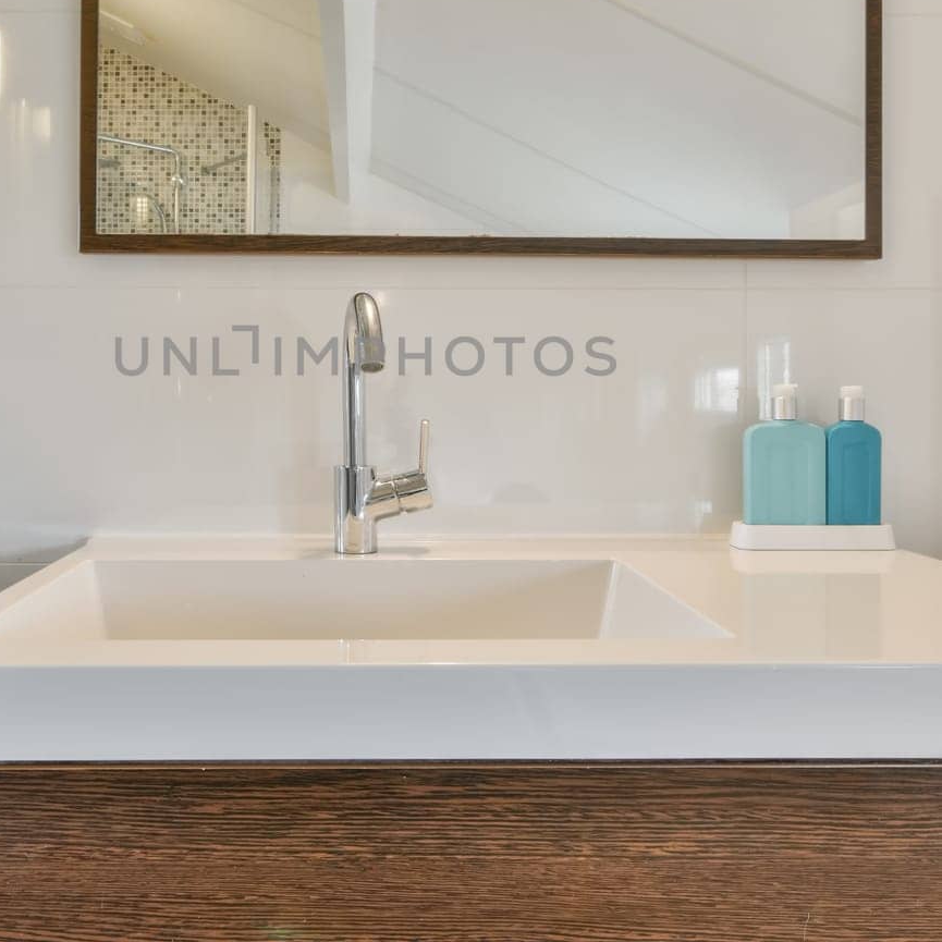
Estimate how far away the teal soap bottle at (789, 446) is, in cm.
127.6
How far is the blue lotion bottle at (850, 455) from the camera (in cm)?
127.2
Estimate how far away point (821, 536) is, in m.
1.260
